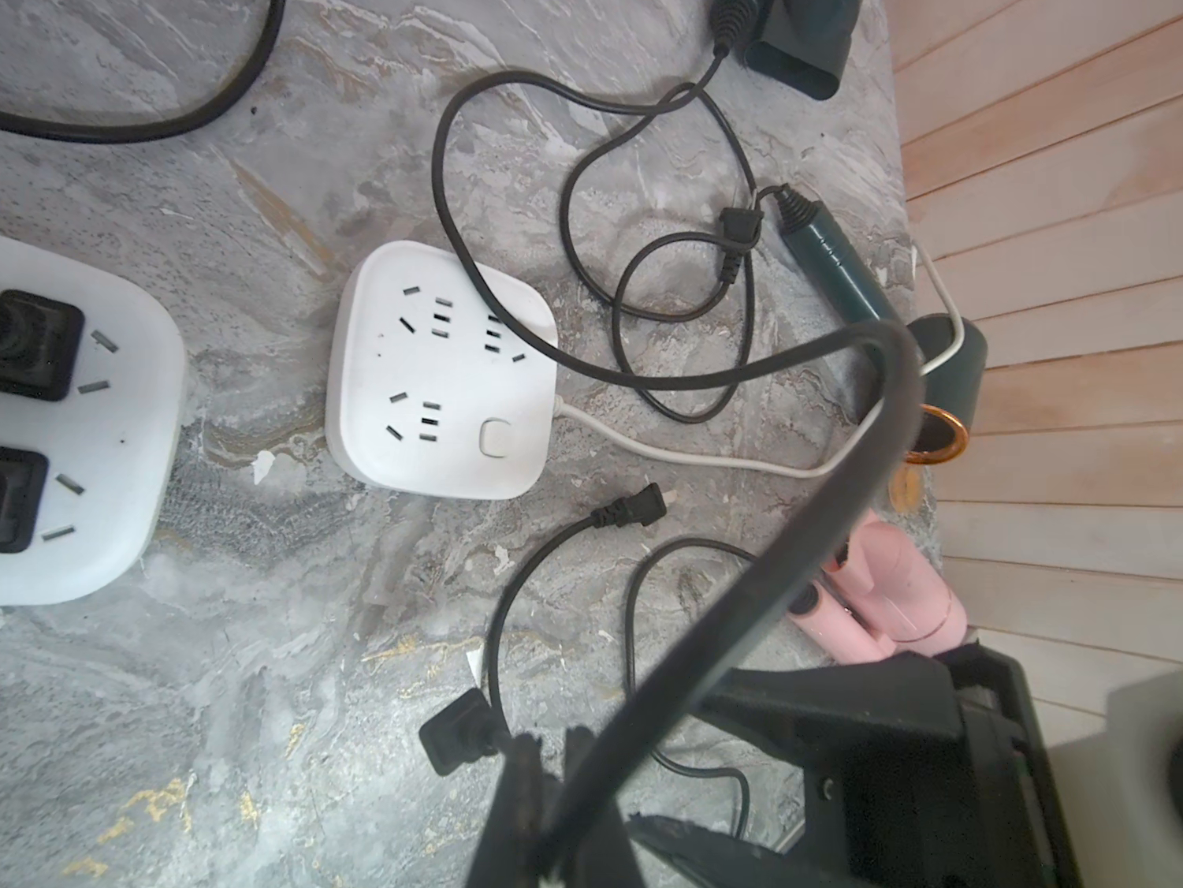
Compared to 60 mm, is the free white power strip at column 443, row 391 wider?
yes
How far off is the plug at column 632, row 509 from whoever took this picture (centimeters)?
29.2 cm
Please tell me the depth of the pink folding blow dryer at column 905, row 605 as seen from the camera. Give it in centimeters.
39.9 cm
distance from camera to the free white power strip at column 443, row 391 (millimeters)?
221 mm
